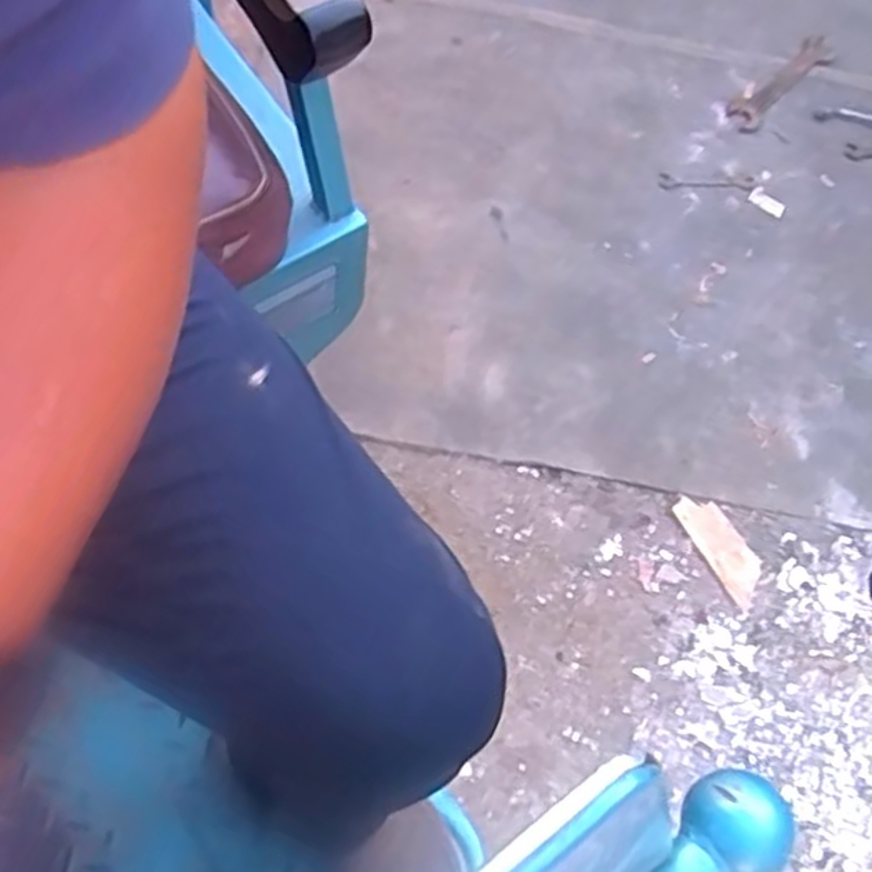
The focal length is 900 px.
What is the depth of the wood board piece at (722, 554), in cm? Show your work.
Opposite edges: (679, 498), (752, 605)
Real size ≈ 16.9 cm
Size in pixels = sqrt((752 - 679)^2 + (605 - 498)^2) = 130 px
Distance = focal length * real size / size in pixels = 900 * 16.9 / 130 = 117.0 cm
